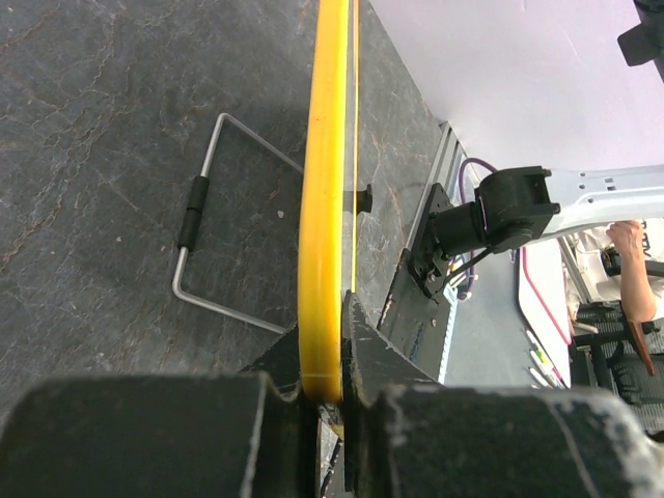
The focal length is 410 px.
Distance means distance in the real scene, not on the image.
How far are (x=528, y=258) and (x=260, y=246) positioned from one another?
774 millimetres

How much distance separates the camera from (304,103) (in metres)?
0.414

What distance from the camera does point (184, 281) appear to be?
0.834ft

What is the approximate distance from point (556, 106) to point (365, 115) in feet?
1.293

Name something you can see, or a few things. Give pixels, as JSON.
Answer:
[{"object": "wire stand", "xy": [192, 218]}]

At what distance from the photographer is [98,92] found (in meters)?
0.243

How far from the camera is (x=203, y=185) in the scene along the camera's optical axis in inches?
11.13

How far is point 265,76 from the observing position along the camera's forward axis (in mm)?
375

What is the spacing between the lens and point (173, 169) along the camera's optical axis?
271mm

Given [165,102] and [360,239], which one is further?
[360,239]

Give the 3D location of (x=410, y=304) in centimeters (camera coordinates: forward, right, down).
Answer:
(46.3, 8.2, 6.2)

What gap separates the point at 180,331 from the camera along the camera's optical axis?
24.3cm

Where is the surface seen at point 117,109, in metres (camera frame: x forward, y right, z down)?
(0.251, -0.137, -0.087)

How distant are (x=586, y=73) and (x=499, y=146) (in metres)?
0.182

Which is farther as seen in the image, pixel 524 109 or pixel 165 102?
pixel 524 109

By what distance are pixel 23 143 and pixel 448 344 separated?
46.0cm

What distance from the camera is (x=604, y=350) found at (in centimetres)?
348.5
